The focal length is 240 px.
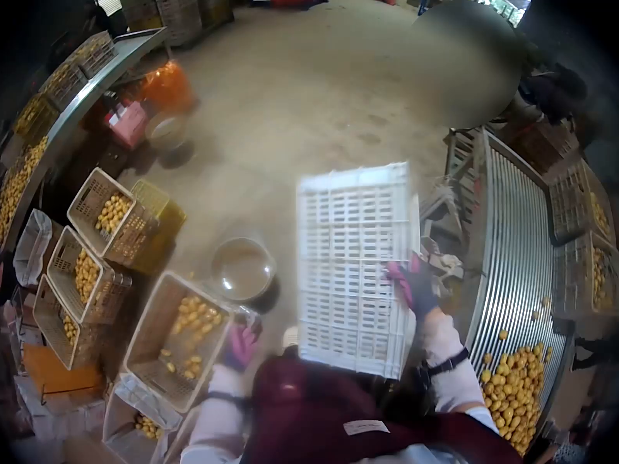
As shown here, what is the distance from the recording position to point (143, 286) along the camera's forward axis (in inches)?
52.02

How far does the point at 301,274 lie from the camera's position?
0.607m

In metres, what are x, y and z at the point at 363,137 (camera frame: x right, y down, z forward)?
(0.405, -0.712, 1.650)

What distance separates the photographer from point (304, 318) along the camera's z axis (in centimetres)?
58.9

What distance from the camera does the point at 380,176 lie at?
1.601 ft

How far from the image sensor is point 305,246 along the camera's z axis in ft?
1.946

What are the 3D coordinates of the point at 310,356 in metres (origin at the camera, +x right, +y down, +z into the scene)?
(0.005, 0.335, 0.580)

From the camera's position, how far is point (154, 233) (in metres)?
1.167

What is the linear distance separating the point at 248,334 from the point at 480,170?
3.311 ft

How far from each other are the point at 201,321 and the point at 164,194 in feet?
2.546

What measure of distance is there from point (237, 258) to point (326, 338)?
881mm

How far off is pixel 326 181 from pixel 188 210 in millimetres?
1304

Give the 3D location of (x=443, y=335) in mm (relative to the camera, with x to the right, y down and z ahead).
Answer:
(247, 187, 355)

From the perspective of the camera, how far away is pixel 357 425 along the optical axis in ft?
0.839

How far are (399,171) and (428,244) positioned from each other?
436mm

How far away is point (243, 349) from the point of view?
1.764ft

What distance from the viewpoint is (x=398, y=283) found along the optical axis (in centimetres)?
45.9

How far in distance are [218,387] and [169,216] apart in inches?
45.10
